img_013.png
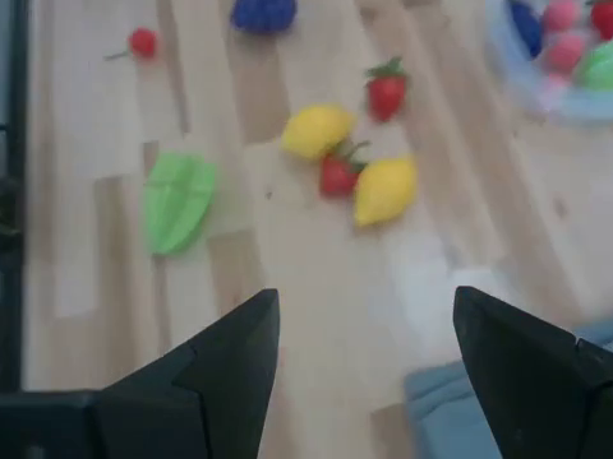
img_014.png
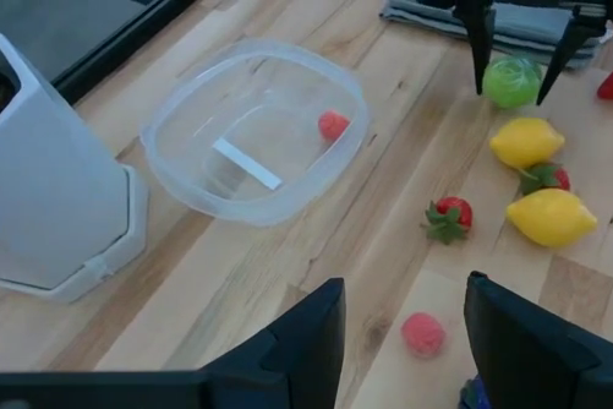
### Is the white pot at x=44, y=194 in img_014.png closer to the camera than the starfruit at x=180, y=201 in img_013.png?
yes

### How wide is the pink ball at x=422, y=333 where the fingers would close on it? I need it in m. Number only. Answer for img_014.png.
0.031

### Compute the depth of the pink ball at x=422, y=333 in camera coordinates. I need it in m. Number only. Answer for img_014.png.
0.265

